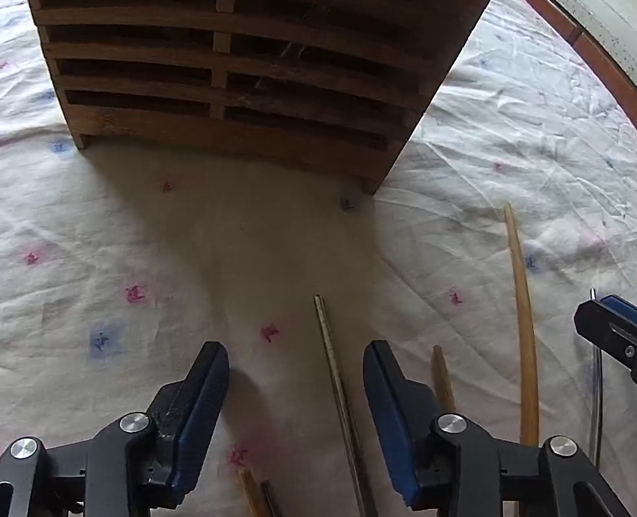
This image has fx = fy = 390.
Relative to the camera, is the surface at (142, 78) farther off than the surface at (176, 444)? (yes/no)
Yes
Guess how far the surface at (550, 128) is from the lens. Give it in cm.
Approx. 24.3 cm
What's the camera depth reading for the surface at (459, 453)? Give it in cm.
Approx. 7.1 cm
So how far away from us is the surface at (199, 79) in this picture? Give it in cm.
Approx. 12.1 cm
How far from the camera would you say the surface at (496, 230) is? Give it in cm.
Approx. 18.0 cm
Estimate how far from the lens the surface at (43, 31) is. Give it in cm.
Approx. 9.2 cm
